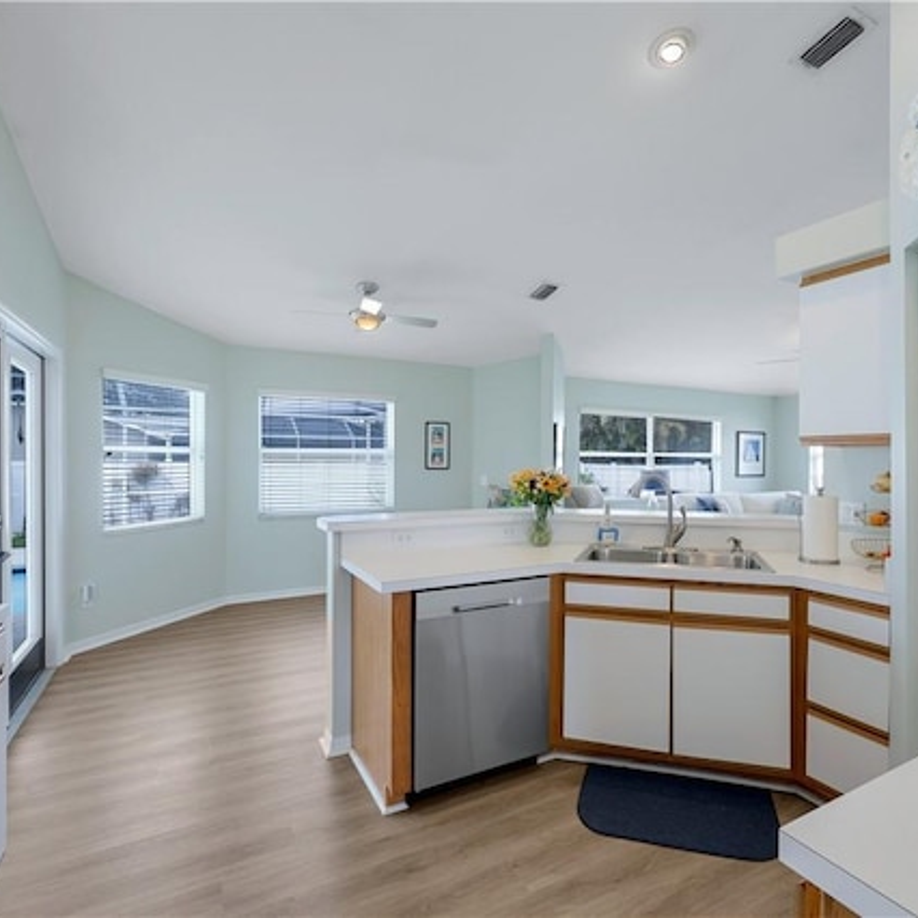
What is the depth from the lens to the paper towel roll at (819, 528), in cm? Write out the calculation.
Opposite edges: (819, 493), (820, 564)
True size across the view ≈ 31.5 cm
Apparent size = √((820 - 819)² + (564 - 493)²) = 71 px
Focal length ≈ 580 px
Depth = focal length · true size / apparent size = 580 · 31.5 / 71 = 257.3 cm
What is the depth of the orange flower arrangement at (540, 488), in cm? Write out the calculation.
Opposite edges: (510, 486), (570, 490)
True size across the view ≈ 32.0 cm
Apparent size = √((570 - 510)² + (490 - 486)²) = 60 px
Depth = focal length · true size / apparent size = 580 · 32.0 / 60 = 309.3 cm
